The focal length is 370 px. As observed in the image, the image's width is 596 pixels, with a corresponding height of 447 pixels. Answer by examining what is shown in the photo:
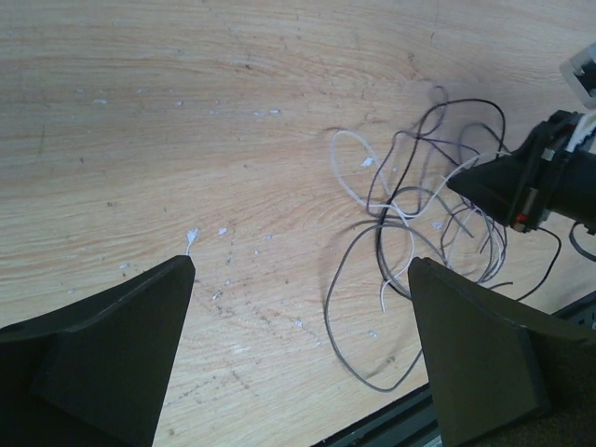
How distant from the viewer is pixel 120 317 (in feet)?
0.297

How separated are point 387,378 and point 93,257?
0.298 metres

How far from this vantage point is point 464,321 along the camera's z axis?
0.317ft

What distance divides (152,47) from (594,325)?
27.18 inches

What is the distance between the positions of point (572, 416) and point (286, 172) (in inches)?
10.71

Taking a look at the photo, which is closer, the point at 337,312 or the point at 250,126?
the point at 250,126

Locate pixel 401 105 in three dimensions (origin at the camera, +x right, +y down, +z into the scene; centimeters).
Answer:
(10.8, -12.0, 37.9)

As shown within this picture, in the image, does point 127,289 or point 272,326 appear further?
point 272,326

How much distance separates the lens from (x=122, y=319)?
92mm

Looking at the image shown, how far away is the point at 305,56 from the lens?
1.069ft

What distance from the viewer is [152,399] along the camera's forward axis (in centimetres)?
10.9

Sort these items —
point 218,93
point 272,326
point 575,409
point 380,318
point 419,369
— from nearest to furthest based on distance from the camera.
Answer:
point 575,409
point 218,93
point 272,326
point 380,318
point 419,369

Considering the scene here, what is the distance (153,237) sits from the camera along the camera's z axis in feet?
0.875

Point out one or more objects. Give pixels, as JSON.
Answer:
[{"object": "wires", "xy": [411, 213]}]

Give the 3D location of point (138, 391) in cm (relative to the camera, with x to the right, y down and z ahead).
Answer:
(-4.4, 4.7, 10.0)

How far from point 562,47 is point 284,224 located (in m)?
0.513

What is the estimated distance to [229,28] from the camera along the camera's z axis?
292 mm

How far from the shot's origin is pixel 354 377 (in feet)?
1.161
